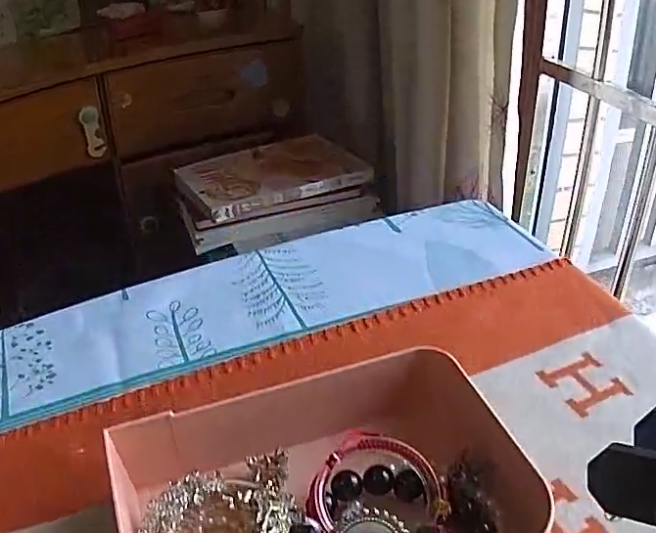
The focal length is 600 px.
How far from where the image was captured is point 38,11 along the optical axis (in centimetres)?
125.4

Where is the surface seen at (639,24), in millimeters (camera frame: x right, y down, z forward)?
(407, -347, 694)

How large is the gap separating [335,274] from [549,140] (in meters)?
0.63

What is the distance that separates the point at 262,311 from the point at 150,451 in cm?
15.9

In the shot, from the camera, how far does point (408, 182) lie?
2.594ft

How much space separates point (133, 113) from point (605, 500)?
97.2 centimetres

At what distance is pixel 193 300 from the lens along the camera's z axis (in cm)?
43.7

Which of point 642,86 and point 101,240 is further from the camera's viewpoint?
point 101,240

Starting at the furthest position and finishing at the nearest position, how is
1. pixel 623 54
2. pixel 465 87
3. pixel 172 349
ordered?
1. pixel 623 54
2. pixel 465 87
3. pixel 172 349

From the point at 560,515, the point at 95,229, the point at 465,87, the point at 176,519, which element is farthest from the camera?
the point at 95,229

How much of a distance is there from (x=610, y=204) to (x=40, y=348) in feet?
3.33

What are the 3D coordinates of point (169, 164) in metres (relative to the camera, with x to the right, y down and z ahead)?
(-0.276, -0.185, 1.030)

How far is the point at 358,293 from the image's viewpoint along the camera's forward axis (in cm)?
43.4

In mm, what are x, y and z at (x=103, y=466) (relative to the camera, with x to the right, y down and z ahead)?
(-127, 106, 307)

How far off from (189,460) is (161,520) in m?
0.05

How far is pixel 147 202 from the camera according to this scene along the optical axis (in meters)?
1.04

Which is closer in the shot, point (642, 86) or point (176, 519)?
point (176, 519)

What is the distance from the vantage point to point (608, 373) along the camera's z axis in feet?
1.16

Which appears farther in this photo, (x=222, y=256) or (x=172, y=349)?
(x=222, y=256)

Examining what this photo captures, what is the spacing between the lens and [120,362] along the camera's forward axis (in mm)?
382

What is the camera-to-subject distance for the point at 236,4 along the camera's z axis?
4.059 feet

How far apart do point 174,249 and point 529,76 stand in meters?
0.69

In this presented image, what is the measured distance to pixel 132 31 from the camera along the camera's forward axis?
1.06 meters
